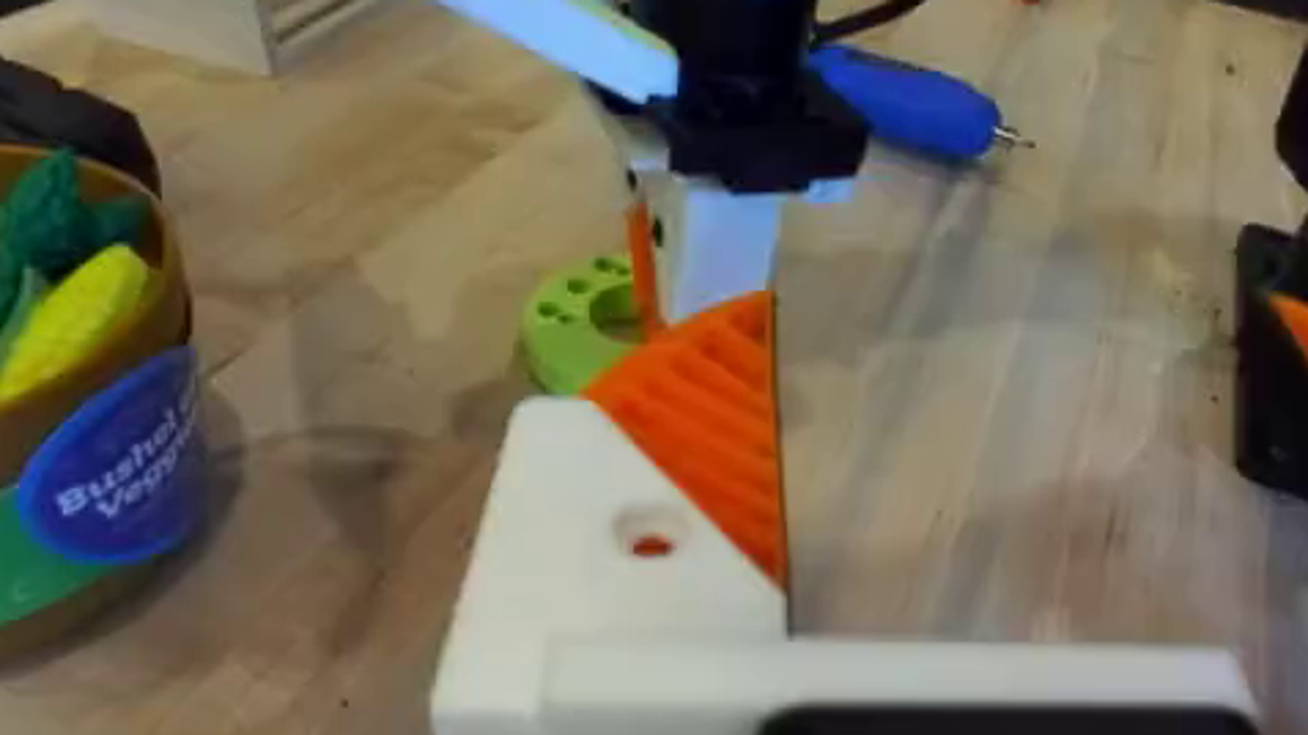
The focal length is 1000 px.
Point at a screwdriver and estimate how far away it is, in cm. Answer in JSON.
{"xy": [925, 111], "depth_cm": 55.5}
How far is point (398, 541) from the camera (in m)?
0.33
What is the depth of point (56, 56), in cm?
54.9
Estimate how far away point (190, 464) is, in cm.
30.6
